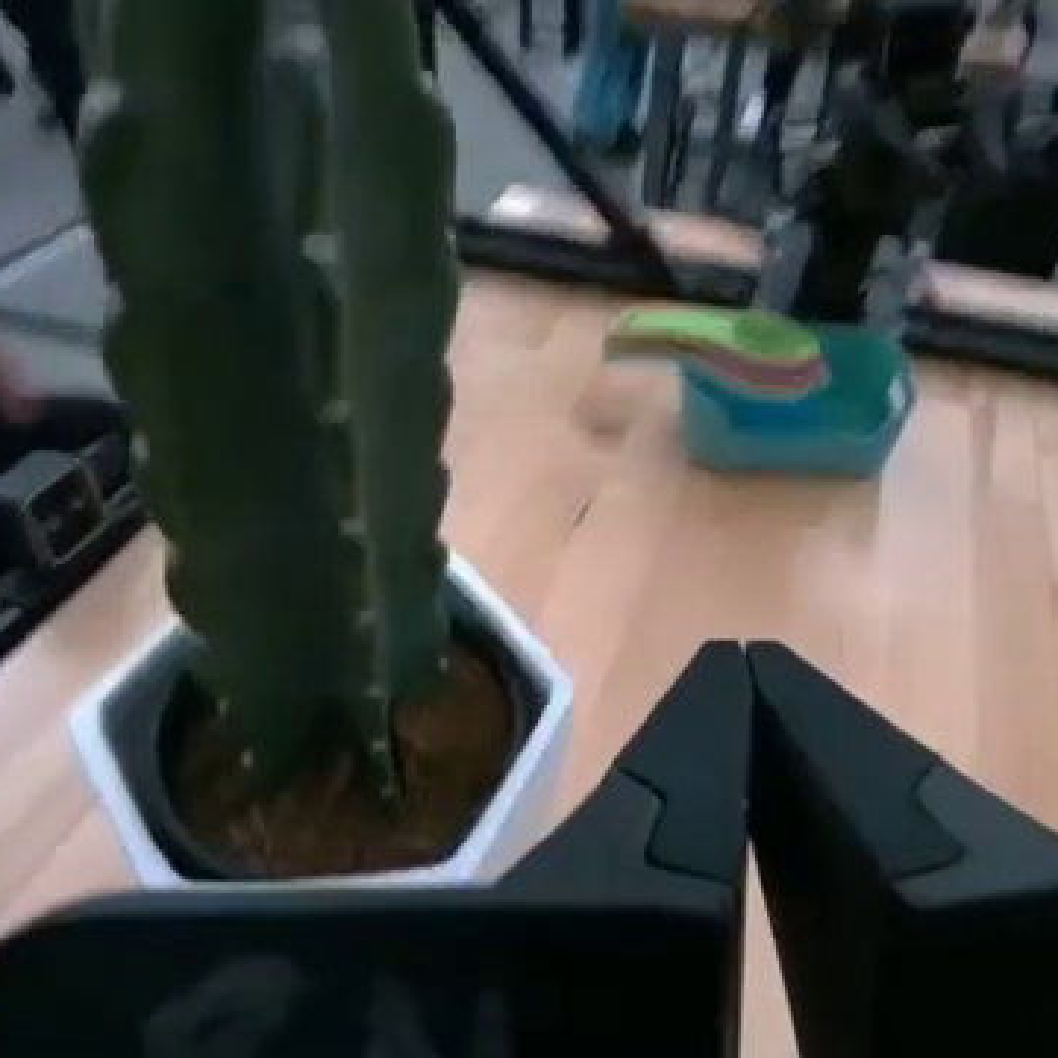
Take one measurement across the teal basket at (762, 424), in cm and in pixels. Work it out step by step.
True size: about 15.8 cm
Edges: (683, 402), (915, 402)
Apparent size = 915 - 683 = 232 px
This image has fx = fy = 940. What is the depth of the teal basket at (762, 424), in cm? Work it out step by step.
Depth = focal length * true size / apparent size = 940 * 15.8 / 232 = 64.0 cm
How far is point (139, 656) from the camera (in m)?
0.278
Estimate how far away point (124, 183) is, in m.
0.140
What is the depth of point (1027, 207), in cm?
271.0
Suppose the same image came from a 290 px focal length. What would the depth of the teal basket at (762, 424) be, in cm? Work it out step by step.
Depth = focal length * true size / apparent size = 290 * 15.8 / 232 = 19.8 cm
